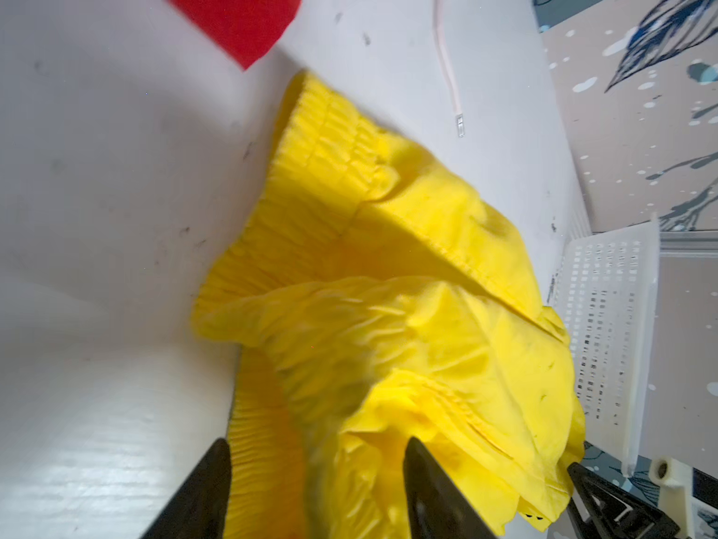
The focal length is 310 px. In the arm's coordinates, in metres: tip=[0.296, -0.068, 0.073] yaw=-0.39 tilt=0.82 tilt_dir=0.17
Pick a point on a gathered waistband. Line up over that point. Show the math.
Gathered waistband: at (325, 160)
Going straight down, the gripper lands at: (218, 387)
Error right in the image ≈ 0.036 m
Error up in the image ≈ 0.093 m
Image right, in the arm's axes = (cos(yaw), sin(yaw)) = (cos(-0.39), sin(-0.39)) = (0.925, -0.380)
Image up, in the arm's axes = (-sin(yaw), cos(yaw)) = (0.380, 0.925)
Move = error right × image right + error up × image up = 0.036 × (0.925, -0.380) + 0.093 × (0.380, 0.925) = (0.069, 0.072) m
Goal = tip + move = (0.296, -0.068) + (0.069, 0.072) = (0.365, 0.004) m
Length of the move = √(0.069² + 0.072²) = 0.100 m
Lined up already (within 0.02 m)? 0.100 ≥ 0.02, so no
